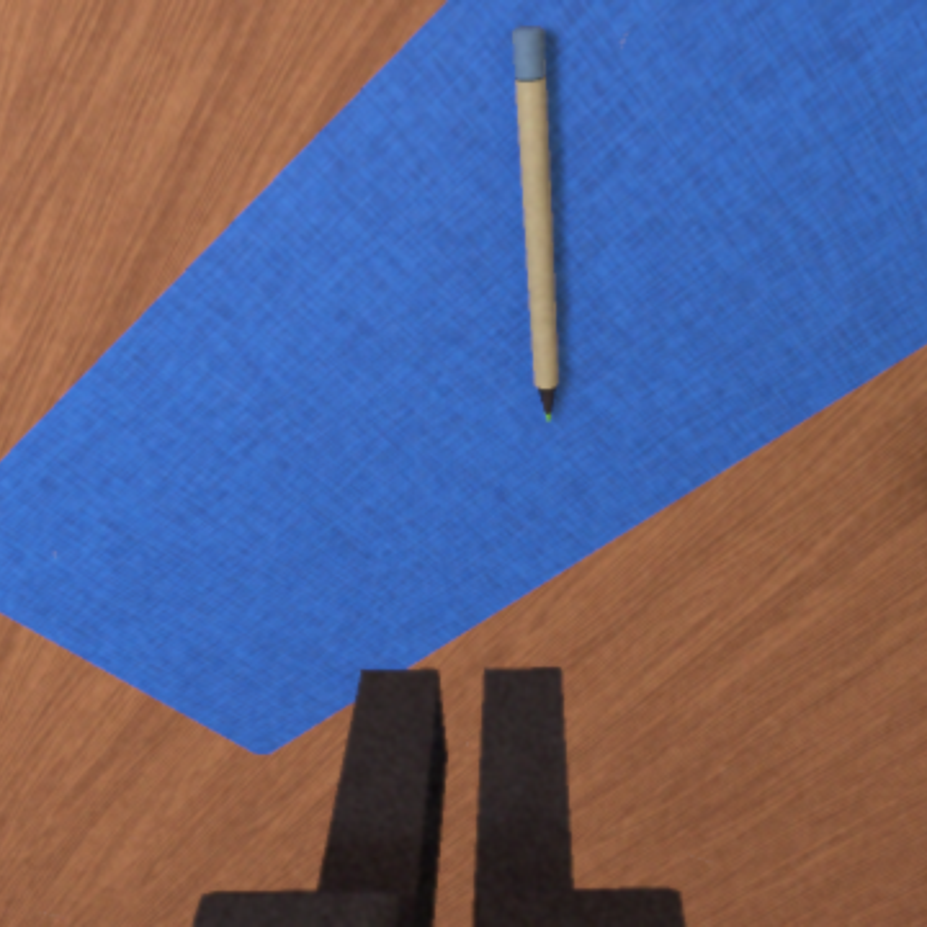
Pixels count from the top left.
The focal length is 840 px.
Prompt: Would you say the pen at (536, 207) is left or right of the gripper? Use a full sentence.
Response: To bring the tool in line with the pen at (536, 207), nudge it right.

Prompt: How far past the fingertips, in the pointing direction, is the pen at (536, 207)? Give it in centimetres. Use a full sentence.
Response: Projected onto the approach axis, the distance from the fingertips to the pen at (536, 207) comes to 19.1 centimetres.

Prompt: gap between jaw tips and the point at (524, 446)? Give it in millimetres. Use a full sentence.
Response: The gap between the jaw tips and the point at (524, 446) is about 223 millimetres.

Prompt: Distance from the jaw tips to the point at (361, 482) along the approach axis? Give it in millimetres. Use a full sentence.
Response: In the gripper's forward direction, the gap from the tips to the point at (361, 482) measures 205 millimetres.

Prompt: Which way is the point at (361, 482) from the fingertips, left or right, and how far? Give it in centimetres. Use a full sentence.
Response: Laterally, the point at (361, 482) lies away from the gripper tips by 5.8 centimetres to the left.

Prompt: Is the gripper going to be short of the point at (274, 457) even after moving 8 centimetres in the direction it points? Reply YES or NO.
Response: YES

